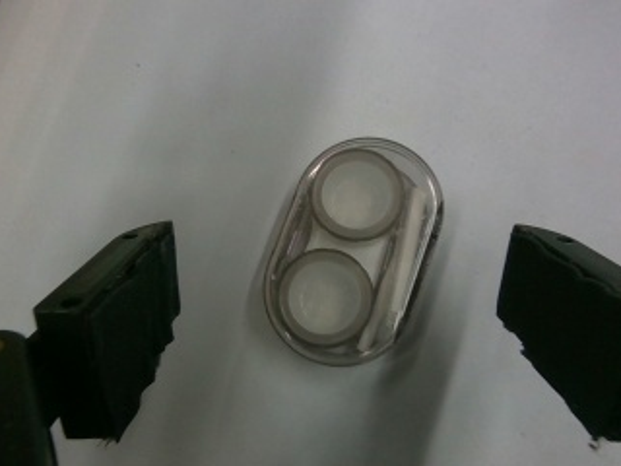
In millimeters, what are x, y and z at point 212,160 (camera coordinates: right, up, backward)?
(-33, 25, -142)

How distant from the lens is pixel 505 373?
124 millimetres

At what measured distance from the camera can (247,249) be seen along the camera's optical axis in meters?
0.136

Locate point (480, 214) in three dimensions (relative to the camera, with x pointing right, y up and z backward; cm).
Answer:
(5.3, 0.6, -13.3)

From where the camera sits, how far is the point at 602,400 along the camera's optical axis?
70 mm

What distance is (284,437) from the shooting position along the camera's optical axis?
0.410 feet

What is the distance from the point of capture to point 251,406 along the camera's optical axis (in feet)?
0.417

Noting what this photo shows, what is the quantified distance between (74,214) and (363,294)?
10.2 cm

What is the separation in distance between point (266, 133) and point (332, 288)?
6.0 centimetres

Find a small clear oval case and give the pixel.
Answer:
(352, 251)

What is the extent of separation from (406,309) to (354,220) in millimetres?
29

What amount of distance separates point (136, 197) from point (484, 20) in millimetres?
133

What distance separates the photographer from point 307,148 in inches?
5.54

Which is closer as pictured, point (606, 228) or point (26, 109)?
point (606, 228)

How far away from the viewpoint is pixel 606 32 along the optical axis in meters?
0.141

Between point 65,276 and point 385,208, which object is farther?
point 65,276

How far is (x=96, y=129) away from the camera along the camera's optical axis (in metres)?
0.147

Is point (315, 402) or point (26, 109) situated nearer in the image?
point (315, 402)
